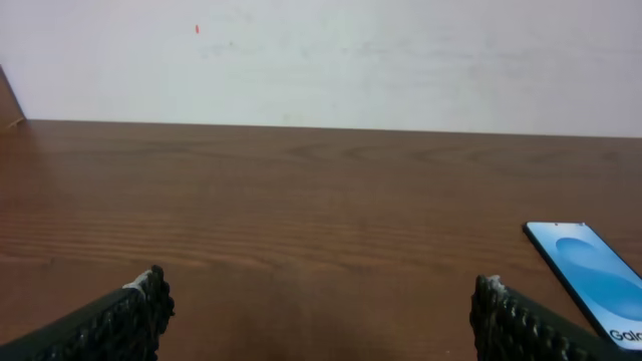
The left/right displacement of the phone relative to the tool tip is 263mm to the right.
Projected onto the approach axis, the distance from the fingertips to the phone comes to 159mm.
